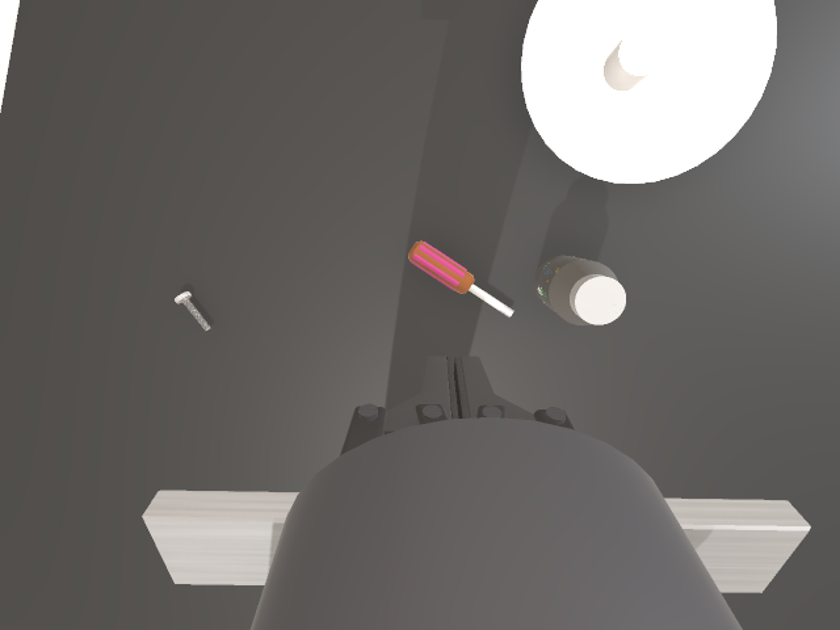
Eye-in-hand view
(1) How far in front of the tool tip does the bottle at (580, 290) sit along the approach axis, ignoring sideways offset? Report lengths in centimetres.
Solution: Close to 12.3 cm.
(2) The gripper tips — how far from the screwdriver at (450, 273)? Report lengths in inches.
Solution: Roughly 8.5 in.
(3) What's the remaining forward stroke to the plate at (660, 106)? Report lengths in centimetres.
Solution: 24.5 cm.
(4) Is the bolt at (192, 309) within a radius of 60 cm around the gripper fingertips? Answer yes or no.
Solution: yes
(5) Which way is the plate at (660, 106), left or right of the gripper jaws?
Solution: right
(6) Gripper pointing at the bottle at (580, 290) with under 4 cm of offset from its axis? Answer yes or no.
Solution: no
